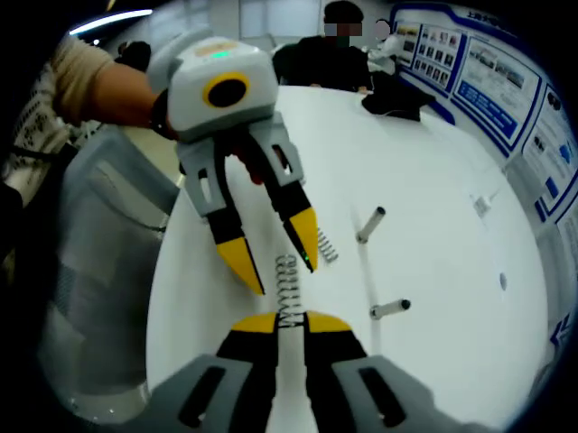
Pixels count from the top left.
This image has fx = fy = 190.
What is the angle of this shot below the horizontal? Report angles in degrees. 56 degrees
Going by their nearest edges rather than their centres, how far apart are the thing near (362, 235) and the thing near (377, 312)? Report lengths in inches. 3.0 in
